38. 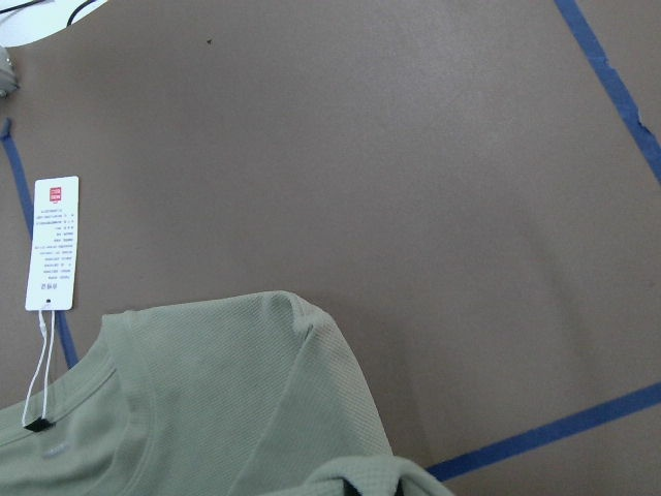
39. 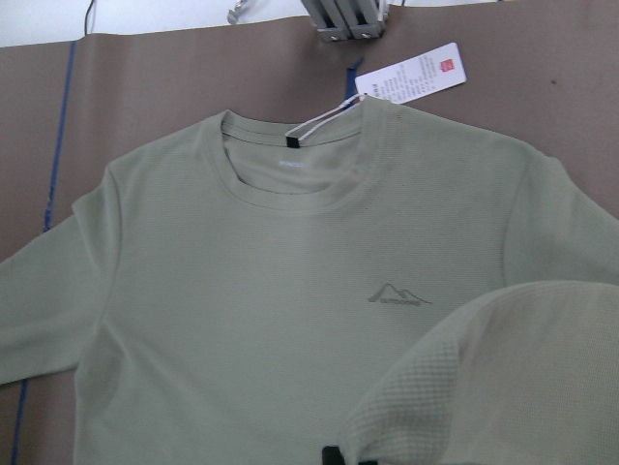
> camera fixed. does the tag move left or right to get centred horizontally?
Left.
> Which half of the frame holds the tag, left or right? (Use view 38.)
Left.
